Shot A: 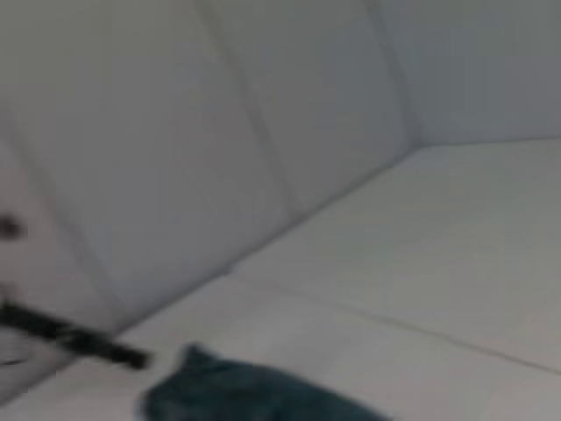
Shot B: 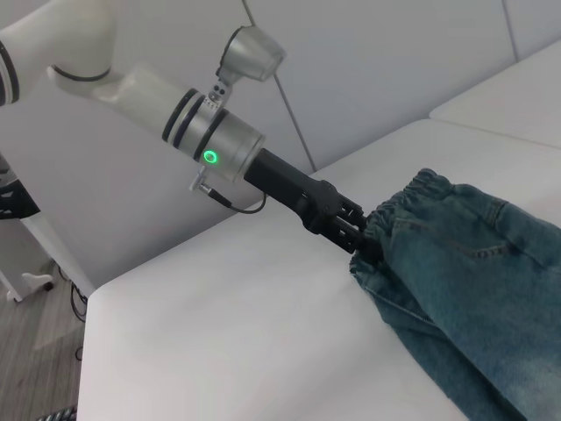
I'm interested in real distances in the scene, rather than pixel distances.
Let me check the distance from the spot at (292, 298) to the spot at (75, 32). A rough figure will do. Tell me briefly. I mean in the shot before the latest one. The distance is about 49 centimetres.
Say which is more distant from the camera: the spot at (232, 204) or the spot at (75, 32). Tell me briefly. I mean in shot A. The more distant is the spot at (232, 204).
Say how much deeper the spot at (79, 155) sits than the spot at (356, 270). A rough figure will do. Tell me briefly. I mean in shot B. Just about 23 centimetres.
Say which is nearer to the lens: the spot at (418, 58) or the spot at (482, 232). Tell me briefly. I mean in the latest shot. The spot at (482, 232) is in front.
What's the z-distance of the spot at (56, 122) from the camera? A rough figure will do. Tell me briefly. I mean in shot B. Looks like 73 centimetres.
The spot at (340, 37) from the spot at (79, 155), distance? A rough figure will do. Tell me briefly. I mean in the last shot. Somewhere around 41 centimetres.
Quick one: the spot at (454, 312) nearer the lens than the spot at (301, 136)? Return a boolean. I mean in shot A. true
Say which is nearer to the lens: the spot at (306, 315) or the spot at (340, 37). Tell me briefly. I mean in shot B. The spot at (306, 315), it seems.
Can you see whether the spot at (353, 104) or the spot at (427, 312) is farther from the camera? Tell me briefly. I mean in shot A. Looks like the spot at (353, 104).
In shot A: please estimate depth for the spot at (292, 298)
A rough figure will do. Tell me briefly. Estimated at 74 centimetres.
